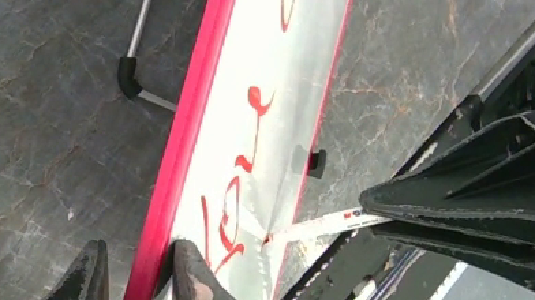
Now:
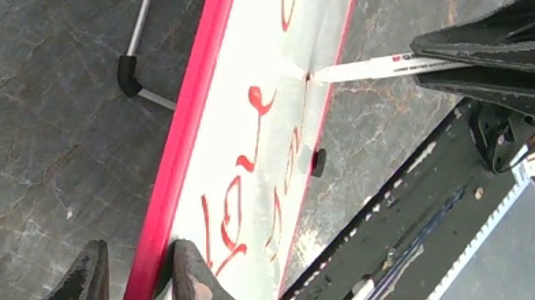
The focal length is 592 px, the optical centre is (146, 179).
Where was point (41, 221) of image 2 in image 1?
[42, 222]
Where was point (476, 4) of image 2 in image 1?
[478, 5]
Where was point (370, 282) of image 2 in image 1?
[372, 283]
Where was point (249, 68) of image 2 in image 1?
[248, 69]
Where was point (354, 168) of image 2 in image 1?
[355, 169]
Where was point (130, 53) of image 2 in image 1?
[130, 55]
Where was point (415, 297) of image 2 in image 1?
[417, 299]
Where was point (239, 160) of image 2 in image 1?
[238, 160]
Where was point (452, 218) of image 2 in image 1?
hidden
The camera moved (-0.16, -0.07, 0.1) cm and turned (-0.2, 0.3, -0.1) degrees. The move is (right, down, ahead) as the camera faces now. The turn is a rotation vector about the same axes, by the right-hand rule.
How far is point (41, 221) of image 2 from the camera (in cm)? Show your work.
Match in image 1: (42, 222)
Lens distortion: small
Corrected for the turn = (42, 222) rotated by (0.2, -0.3, 0.1) degrees = (39, 220)
Disparity in x = 39 - 41 = -2 px, too small to triangulate
Depth by eye ≈ 34.6 cm
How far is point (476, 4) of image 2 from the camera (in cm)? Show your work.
Match in image 1: (478, 5)
Lens distortion: small
Corrected for the turn = (478, 5) rotated by (0.2, -0.3, 0.1) degrees = (475, 4)
Disparity in x = 475 - 476 = -1 px, too small to triangulate
Depth by eye ≈ 55.1 cm
